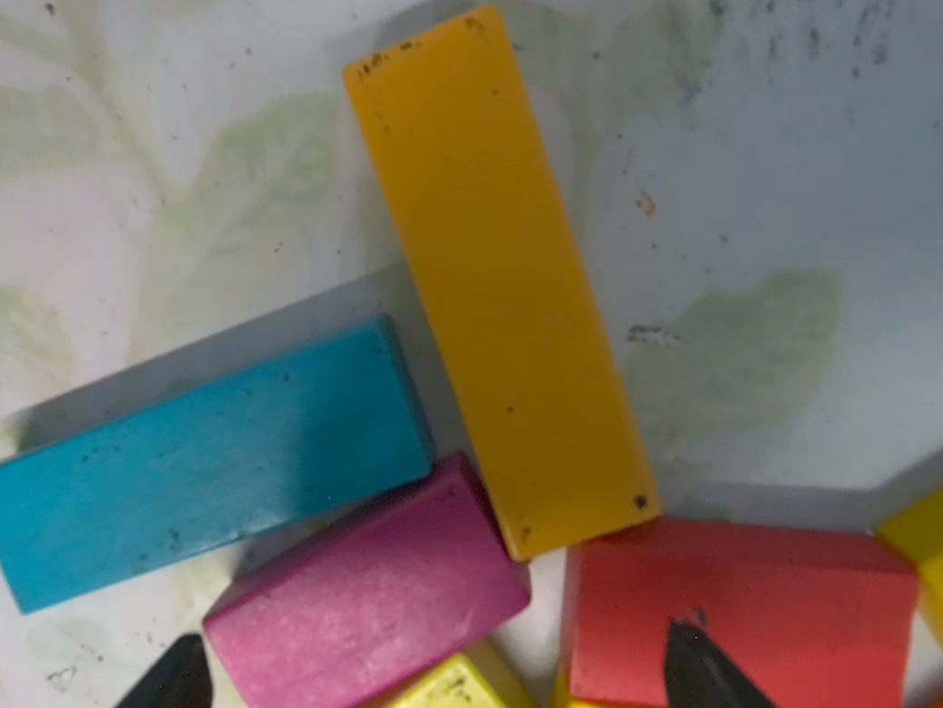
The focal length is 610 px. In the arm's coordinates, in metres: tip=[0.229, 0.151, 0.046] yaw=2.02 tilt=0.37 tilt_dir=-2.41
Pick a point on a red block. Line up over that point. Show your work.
Red block: at (740, 614)
Spot straight below the gripper: (433, 569)
Error right in the image ≈ 0.058 m
Error up in the image ≈ -0.007 m
Image right, in the arm's axes = (cos(yaw), sin(yaw)) = (cos(2.02), sin(2.02)) = (-0.434, 0.901)
Image up, in the arm's axes = (-sin(yaw), cos(yaw)) = (-0.901, -0.434)
Move = error right × image right + error up × image up = 0.058 × (-0.434, 0.901) + (-0.007) × (-0.901, -0.434) = (-0.019, 0.055) m
Goal = tip + move = (0.229, 0.151) + (-0.019, 0.055) = (0.210, 0.206) m
Length of the move = √((-0.019)² + 0.055²) = 0.058 m
Lined up before the move (within 0.02 m)? 0.058 ≥ 0.02, so no
